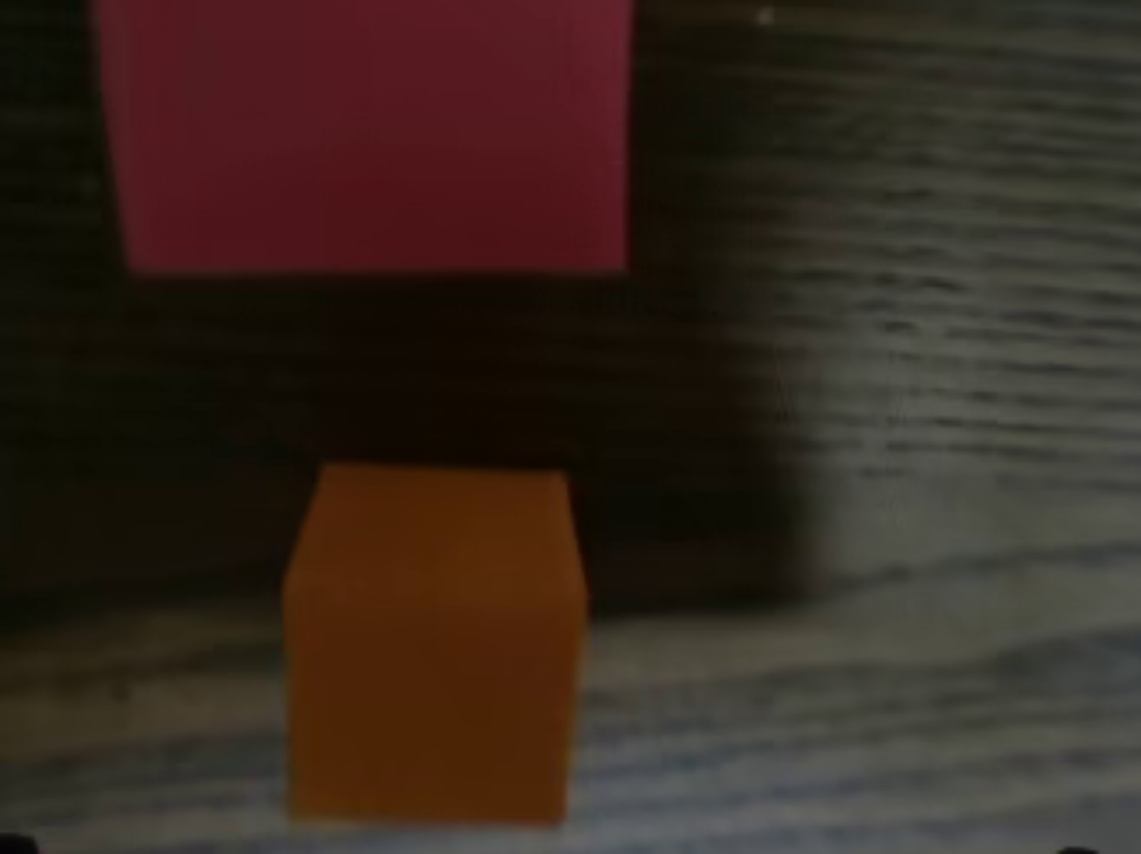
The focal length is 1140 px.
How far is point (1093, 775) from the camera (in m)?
0.14
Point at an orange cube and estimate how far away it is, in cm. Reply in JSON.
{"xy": [435, 642], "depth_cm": 9.6}
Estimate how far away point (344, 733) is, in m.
0.10
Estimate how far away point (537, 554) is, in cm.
10.3
